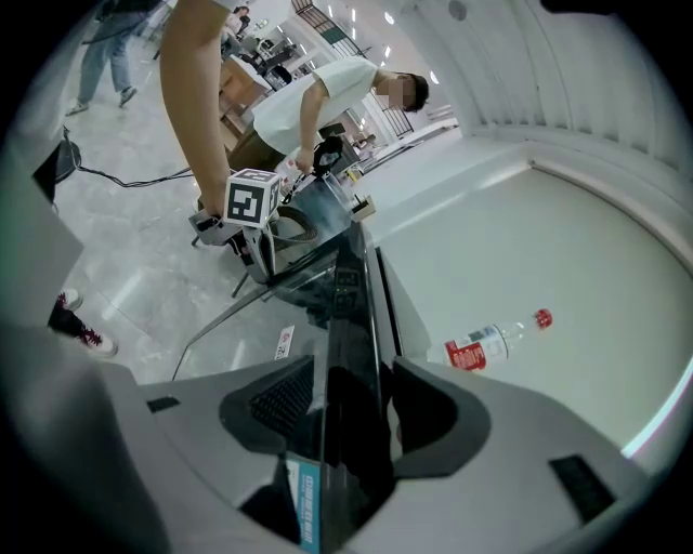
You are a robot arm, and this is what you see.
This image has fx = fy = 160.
Question: Does the gap between the lens and the point at (493, 340) exceed 80 mm? (yes/no)
Answer: yes

Question: How far from the camera would you say the point at (463, 195) is (mm)?
Answer: 1149 mm

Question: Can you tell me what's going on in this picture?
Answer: A fisheye view past a gripper's dark jaws shows a clear plastic bottle with a red cap lying on a pale surface, with people and cluttered work areas in a bright room beyond.

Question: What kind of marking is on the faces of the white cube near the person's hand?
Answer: It has black and white square patterns, like a printed tracking marker.

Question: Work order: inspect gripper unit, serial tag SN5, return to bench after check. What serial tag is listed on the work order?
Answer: The serial tag listed is SN5.

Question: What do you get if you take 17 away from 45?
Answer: Taking 17 away from 45 leaves 28.

